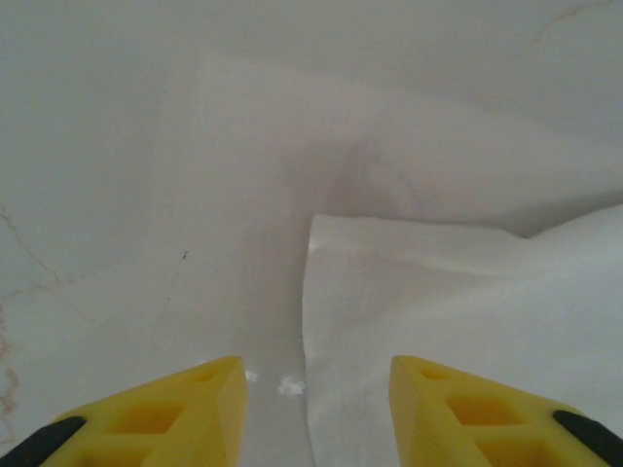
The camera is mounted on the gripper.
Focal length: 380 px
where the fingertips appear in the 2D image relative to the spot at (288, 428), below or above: Above.
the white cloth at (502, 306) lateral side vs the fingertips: Right.
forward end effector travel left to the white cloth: 4.1 cm.
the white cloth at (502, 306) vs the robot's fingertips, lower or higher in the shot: Higher.
